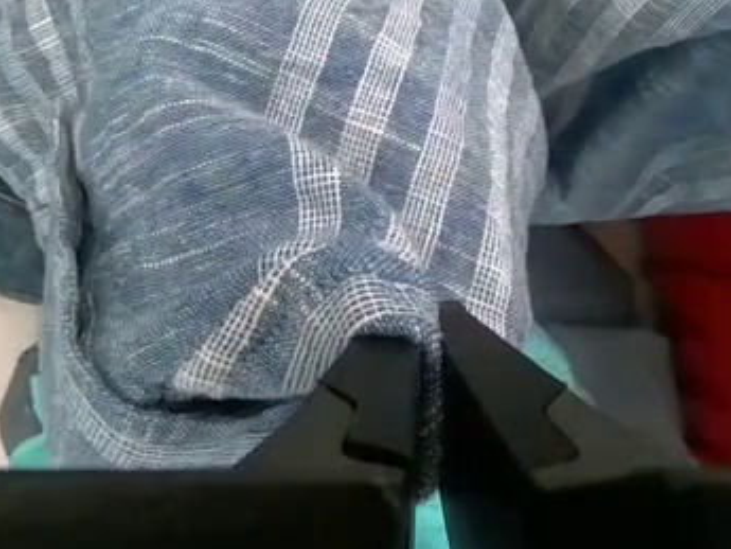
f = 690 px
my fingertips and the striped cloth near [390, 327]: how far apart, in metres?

The fingertips are 0.021 metres from the striped cloth near [390, 327].

